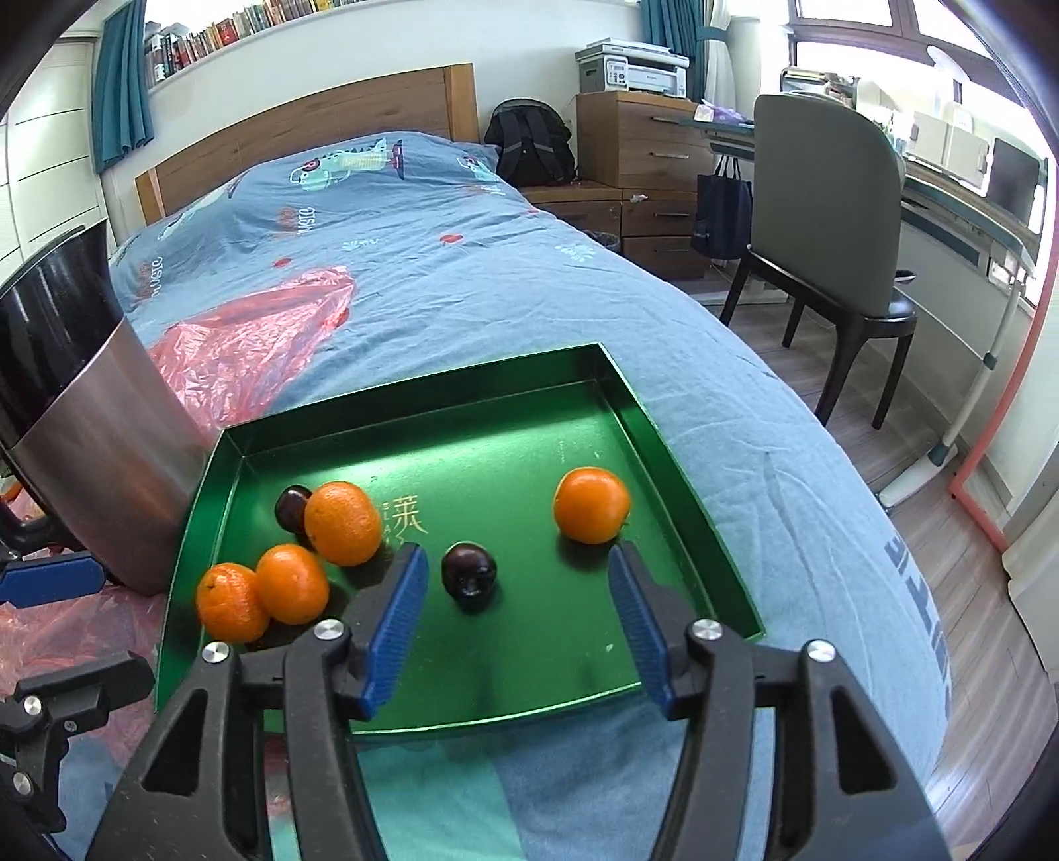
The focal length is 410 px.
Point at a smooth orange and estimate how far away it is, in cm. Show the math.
Position in the image: (590, 509)
Endpoints: (573, 540), (607, 471)
Size in the image = sqrt((607 - 573)^2 + (540 - 471)^2) = 77 px
True size: about 3.8 cm
Distance from the camera = focal length * true size / size in the image = 410 * 3.8 / 77 = 20.2 cm
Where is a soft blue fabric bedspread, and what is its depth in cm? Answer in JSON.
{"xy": [461, 273], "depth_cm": 49.2}
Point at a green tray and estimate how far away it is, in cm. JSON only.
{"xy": [457, 455], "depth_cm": 26.0}
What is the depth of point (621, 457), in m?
0.25
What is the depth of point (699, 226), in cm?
126.7
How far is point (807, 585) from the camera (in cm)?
16.4
